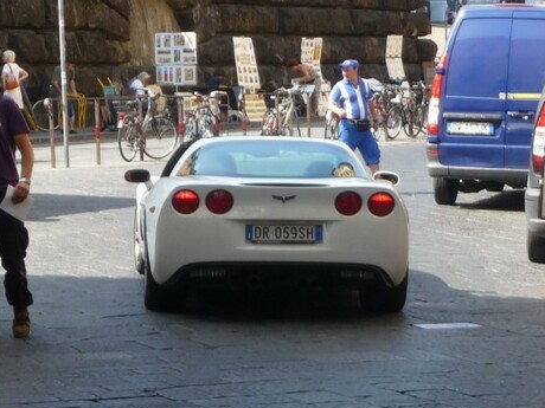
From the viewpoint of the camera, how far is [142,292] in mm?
12514

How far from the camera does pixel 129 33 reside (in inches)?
1607

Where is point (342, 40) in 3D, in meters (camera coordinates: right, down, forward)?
(1.85, -4.30, 49.39)

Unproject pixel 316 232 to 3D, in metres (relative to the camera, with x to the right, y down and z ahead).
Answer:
(0.26, 0.17, 11.17)

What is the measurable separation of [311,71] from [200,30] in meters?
2.81

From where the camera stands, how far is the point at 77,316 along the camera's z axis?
11.5 metres

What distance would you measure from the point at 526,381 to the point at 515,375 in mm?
190

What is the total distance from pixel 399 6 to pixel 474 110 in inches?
1311

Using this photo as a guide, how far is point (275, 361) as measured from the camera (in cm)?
968

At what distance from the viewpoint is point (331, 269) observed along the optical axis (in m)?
11.2

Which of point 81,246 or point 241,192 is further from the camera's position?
point 81,246

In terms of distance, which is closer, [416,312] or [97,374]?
[97,374]

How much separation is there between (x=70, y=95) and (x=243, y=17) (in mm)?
8856

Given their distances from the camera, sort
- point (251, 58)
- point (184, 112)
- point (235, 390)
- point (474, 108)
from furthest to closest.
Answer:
point (251, 58) → point (184, 112) → point (474, 108) → point (235, 390)

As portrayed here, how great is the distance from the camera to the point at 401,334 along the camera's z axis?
10774 millimetres

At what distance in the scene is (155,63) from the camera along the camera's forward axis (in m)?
37.7

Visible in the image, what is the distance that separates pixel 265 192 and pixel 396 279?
0.98 m

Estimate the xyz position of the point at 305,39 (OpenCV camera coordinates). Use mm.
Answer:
(782, -3955, 45096)

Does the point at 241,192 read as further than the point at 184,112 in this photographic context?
No

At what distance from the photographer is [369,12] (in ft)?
167

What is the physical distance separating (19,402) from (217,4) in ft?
119

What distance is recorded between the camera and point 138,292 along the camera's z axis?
12.5m

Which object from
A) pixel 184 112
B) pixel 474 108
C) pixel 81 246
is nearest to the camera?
pixel 81 246
